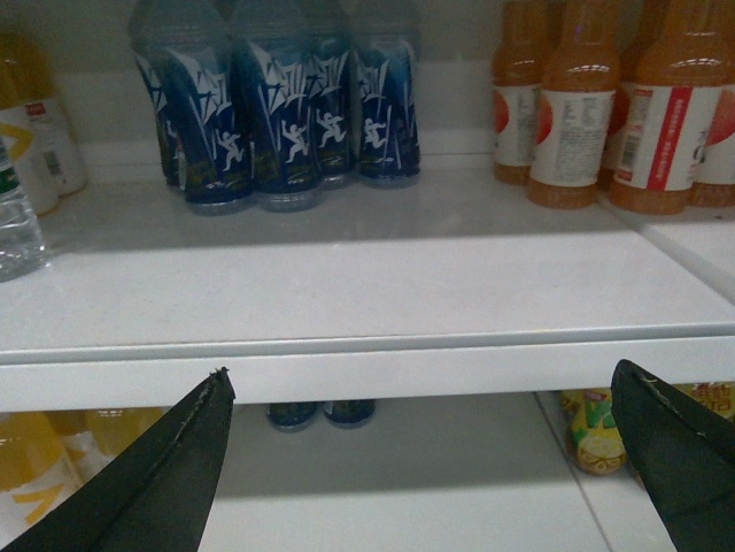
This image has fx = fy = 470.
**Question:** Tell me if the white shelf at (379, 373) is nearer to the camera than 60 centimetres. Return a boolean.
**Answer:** True

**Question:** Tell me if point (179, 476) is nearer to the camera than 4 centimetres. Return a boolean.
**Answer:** False

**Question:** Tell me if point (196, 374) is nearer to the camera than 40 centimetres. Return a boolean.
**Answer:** True

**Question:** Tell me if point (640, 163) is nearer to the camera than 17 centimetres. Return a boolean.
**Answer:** False

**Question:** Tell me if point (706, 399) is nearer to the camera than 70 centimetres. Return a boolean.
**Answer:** True

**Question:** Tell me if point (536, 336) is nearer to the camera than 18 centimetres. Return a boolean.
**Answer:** False

